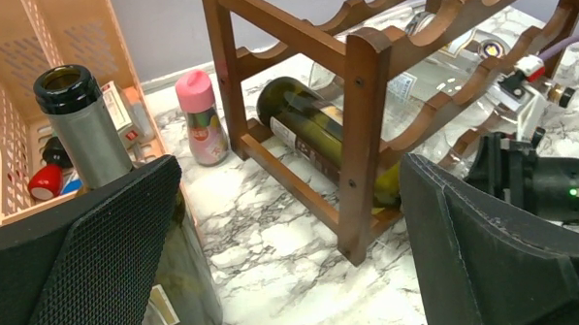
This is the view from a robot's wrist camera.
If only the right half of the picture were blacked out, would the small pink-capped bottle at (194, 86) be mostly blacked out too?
No.
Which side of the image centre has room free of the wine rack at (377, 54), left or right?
Left.
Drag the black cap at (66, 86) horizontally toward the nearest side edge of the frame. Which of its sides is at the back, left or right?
Right.
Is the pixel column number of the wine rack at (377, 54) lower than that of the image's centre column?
No.
